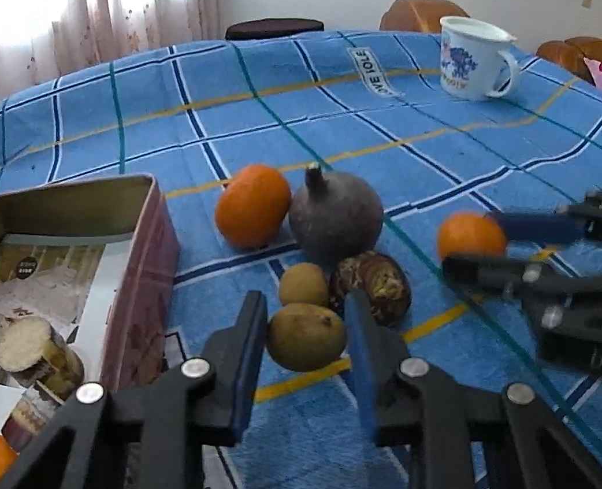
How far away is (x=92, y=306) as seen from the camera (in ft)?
0.549

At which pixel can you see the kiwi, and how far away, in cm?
(306, 336), 11.9 cm

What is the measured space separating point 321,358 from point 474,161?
226 mm

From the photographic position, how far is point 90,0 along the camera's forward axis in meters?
0.945

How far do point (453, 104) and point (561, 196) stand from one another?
7.84 inches

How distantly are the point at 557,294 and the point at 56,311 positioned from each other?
23.6 cm

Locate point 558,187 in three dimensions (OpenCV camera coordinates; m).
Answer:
(0.214, -0.042, 0.234)

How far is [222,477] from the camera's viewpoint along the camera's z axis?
0.111 metres

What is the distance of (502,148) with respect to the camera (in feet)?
0.936

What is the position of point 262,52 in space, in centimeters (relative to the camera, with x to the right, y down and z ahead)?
(-4.7, -22.6, 37.3)

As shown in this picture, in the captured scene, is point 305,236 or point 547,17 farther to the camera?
point 547,17

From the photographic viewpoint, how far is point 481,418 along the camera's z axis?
6.5 centimetres

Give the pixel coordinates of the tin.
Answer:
(143,187)

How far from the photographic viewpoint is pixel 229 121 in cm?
32.9

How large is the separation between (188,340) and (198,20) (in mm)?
2269

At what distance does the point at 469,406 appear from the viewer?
0.227 ft

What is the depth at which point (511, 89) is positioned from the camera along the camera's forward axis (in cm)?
34.9

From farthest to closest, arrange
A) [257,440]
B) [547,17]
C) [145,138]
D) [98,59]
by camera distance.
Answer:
[547,17], [98,59], [145,138], [257,440]

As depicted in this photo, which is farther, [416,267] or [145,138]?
[145,138]
